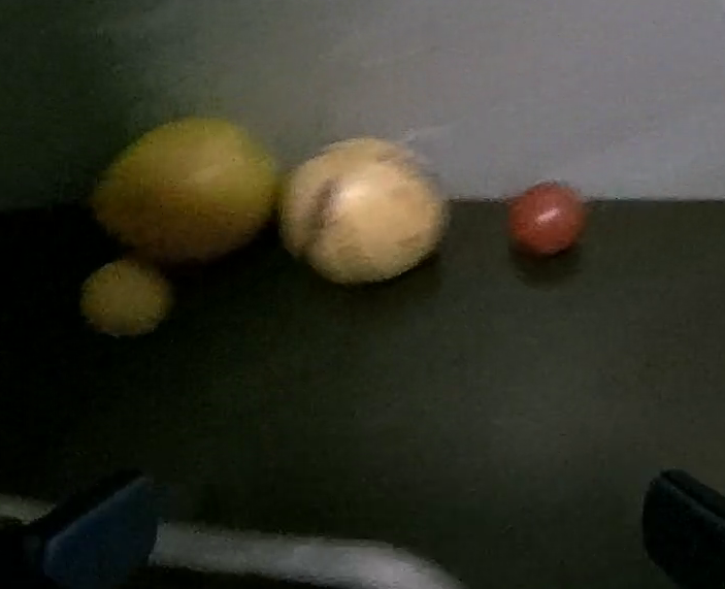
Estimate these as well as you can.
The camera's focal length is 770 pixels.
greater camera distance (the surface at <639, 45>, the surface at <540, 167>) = surface at <540, 167>
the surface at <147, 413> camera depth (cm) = 22.8
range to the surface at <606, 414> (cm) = 20.6
